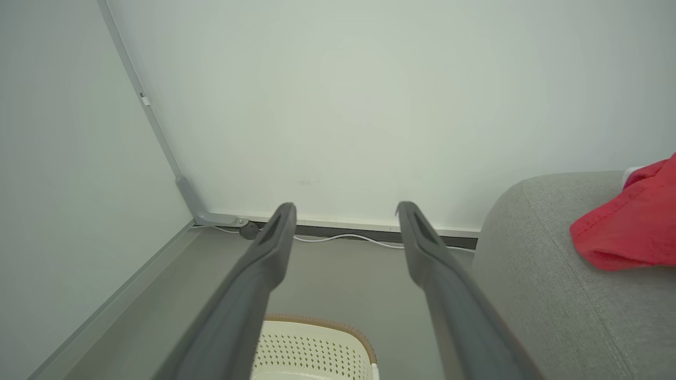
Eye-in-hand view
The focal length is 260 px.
Tell me which of the spot at pixel (72, 111) and the spot at pixel (598, 44) is more distant from the lens.
(A) the spot at pixel (72, 111) (B) the spot at pixel (598, 44)
Answer:
(A)
Judging from the image, how far is the spot at pixel (598, 44) from the spot at pixel (479, 112)?
(A) 30.7 centimetres (B) 19.6 centimetres (C) 48.1 centimetres
Answer:
(B)
Guess how far the spot at pixel (222, 15) is from the lens.
(A) 28.8 centimetres (B) 51.9 centimetres (C) 93.5 centimetres (D) 16.0 centimetres
Answer:
(B)
I'm trying to figure out if the spot at pixel (479, 112) or the spot at pixel (349, 124) is closer to the camera. Which?
(A) the spot at pixel (479, 112) (B) the spot at pixel (349, 124)
Answer:
(A)
Estimate the camera's range to the spot at pixel (572, 153).
(A) 76.5 centimetres (B) 50.2 centimetres (C) 177.2 centimetres (D) 116.4 centimetres
Answer:
(B)
distance from camera to the spot at pixel (548, 62)?
(A) 25.4 centimetres (B) 73.7 centimetres (C) 43.3 centimetres
Answer:
(C)
